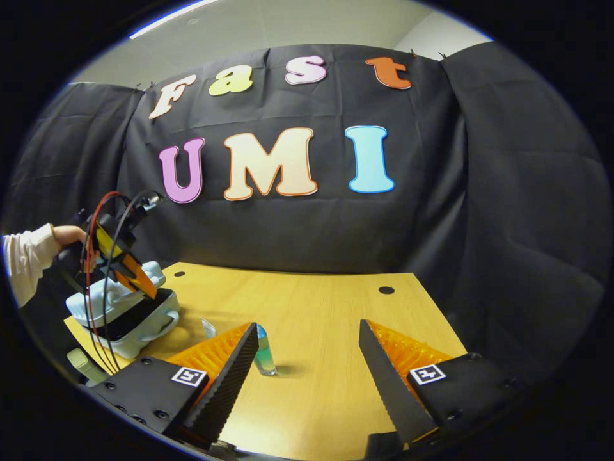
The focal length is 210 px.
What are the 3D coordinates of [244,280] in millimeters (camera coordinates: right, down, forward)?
(-245, 222, 765)

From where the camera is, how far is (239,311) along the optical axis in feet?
1.84

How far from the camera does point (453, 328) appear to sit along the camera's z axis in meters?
0.75

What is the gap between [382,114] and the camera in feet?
2.28

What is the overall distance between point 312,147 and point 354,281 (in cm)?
60.4

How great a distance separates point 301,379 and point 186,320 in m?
0.39

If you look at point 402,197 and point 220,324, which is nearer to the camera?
point 220,324

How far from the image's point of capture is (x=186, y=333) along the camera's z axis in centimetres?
42.1

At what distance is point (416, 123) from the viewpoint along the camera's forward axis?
0.68 meters

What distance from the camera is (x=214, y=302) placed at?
598mm

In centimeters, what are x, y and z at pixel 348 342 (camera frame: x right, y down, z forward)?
(9.8, 30.2, 41.8)

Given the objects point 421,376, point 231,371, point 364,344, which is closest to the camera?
point 421,376

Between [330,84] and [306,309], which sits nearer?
[306,309]

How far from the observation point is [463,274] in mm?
766

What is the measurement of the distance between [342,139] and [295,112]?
0.799 ft

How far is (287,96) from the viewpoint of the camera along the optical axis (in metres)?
0.73

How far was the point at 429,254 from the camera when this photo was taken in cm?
79.7

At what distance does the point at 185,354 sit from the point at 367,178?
0.79m

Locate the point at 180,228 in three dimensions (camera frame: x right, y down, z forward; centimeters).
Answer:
(-61.4, -1.8, 86.8)

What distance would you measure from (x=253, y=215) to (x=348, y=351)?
63.7cm

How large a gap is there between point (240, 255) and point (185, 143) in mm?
640

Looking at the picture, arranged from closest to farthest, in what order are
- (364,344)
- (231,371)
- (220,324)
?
1. (231,371)
2. (364,344)
3. (220,324)
